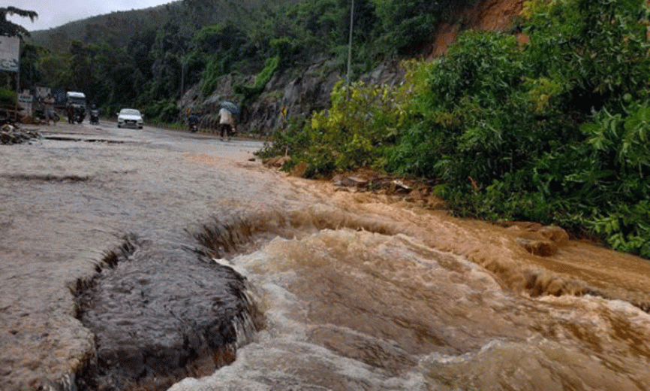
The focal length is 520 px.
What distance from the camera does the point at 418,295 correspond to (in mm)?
3732

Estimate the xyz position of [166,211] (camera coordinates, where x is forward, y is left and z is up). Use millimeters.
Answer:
(5039, 1537, -156)

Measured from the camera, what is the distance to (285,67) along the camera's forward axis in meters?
42.8

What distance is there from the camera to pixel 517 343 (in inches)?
118

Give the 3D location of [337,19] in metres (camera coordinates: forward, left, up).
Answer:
(38.12, -0.91, 12.90)

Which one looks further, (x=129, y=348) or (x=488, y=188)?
(x=488, y=188)

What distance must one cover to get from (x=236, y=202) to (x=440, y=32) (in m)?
25.5

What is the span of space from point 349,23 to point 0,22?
23.9 m

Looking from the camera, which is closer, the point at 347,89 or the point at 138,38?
the point at 347,89

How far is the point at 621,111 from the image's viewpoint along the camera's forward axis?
6.05 meters

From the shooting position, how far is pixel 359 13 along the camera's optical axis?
116ft

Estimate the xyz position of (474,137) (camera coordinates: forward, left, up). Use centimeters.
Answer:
(670, -193, 75)

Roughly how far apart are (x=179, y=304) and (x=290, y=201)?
4.00m

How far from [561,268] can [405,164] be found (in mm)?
4443

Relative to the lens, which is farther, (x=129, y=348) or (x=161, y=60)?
(x=161, y=60)

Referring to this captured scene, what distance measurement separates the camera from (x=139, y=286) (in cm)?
288

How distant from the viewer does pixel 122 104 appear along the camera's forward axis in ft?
210

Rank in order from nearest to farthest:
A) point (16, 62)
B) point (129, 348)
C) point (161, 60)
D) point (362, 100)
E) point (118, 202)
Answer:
point (129, 348) < point (118, 202) < point (362, 100) < point (16, 62) < point (161, 60)

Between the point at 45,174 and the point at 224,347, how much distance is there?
207 inches

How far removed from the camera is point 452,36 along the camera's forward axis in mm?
27734

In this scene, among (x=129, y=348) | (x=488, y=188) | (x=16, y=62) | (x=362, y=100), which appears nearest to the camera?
(x=129, y=348)

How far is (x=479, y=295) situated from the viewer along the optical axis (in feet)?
12.7

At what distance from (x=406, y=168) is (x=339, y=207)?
227 cm
